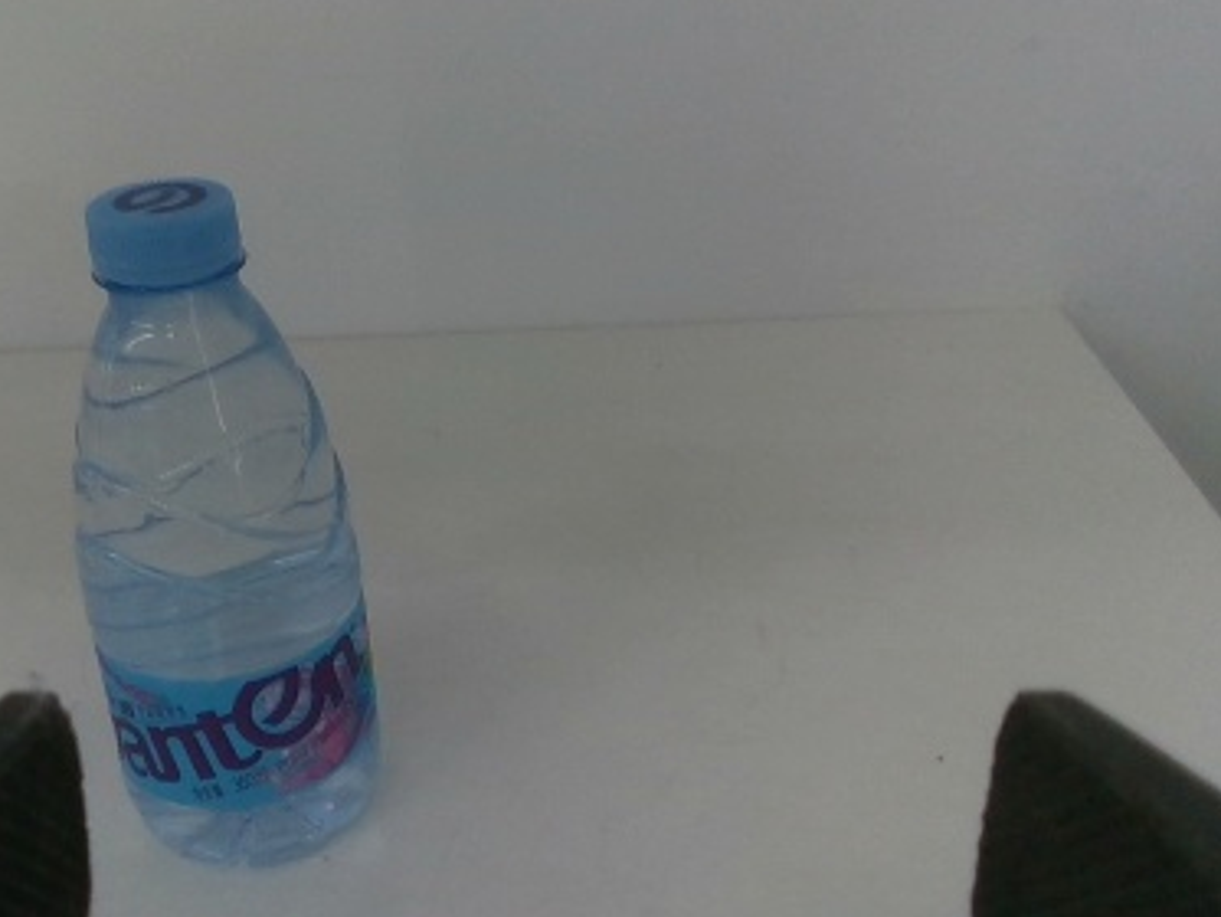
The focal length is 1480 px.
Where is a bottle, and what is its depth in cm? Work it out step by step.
Location: (217, 558)
Opposite edges: (150, 186), (272, 859)
Apparent size = sqrt((272 - 150)^2 + (859 - 186)^2) = 684 px
Actual size: about 16.5 cm
Depth = focal length * actual size / apparent size = 1480 * 16.5 / 684 = 35.7 cm
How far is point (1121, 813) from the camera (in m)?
0.10
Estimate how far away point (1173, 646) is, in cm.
42.8
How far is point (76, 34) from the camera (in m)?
0.60
